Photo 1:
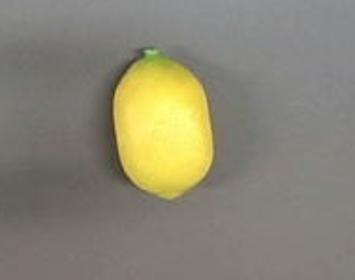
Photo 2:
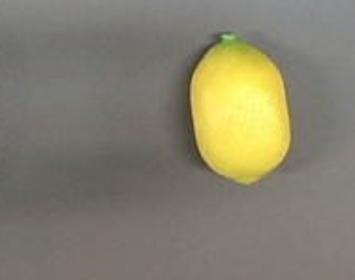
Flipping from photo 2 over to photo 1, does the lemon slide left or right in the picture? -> left
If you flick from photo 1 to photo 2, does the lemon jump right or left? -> right
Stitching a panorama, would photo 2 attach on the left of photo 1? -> yes
